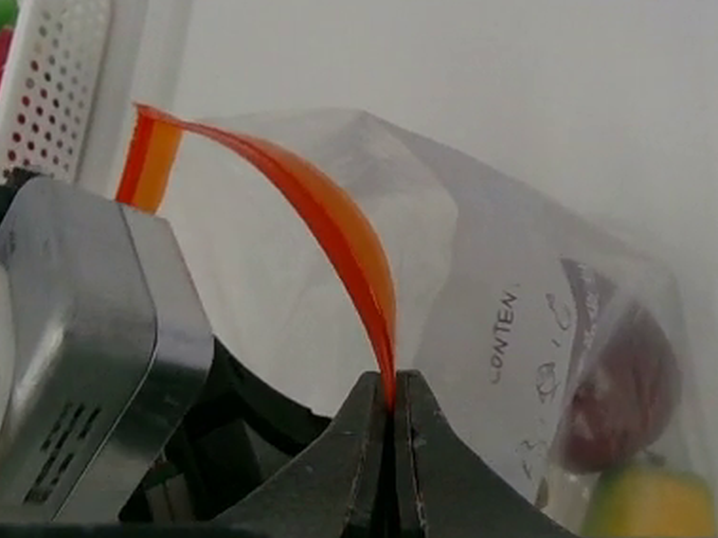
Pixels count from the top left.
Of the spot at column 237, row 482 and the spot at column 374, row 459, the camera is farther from the spot at column 237, row 482.
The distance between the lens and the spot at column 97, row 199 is 12.2cm.
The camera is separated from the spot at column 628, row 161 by 36.5cm.
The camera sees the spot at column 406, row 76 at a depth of 43.2cm.
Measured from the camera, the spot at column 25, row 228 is 11.2cm away.
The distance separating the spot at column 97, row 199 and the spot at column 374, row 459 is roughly 6.2cm.
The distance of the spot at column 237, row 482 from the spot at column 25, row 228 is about 6.3cm.
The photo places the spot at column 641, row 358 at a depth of 32.9cm.
